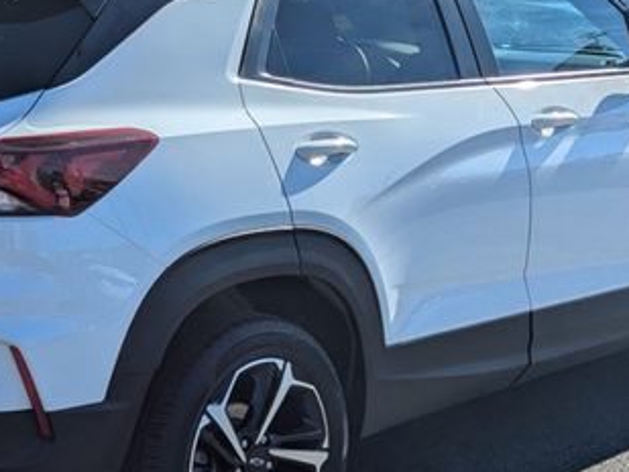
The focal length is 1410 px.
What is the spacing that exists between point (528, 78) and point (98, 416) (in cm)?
194

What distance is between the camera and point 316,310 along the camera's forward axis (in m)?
4.06

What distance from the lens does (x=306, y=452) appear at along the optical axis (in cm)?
392

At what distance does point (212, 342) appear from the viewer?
142 inches

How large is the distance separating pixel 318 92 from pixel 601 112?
1.25m

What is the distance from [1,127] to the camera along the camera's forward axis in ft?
10.7

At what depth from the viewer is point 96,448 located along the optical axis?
11.0 feet

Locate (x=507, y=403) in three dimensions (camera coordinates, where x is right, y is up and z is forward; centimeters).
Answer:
(75, -65, 557)

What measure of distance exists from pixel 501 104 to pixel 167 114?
4.29 feet

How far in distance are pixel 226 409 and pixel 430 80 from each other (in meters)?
1.22

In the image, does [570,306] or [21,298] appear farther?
[570,306]

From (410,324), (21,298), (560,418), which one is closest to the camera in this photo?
(21,298)

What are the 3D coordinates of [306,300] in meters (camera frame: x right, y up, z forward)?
(-0.02, -0.18, 4.02)

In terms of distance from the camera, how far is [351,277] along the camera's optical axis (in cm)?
388

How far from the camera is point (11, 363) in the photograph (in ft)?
10.6

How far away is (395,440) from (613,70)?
1.52m

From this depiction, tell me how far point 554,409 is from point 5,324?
2858 millimetres

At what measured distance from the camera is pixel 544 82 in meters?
4.58

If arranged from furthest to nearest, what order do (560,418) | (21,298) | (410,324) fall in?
1. (560,418)
2. (410,324)
3. (21,298)

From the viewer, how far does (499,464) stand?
4927 mm

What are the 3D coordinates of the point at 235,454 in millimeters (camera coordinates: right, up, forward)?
(-211, -581, 3750)

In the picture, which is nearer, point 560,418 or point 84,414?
point 84,414

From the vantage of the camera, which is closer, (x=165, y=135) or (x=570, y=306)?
(x=165, y=135)
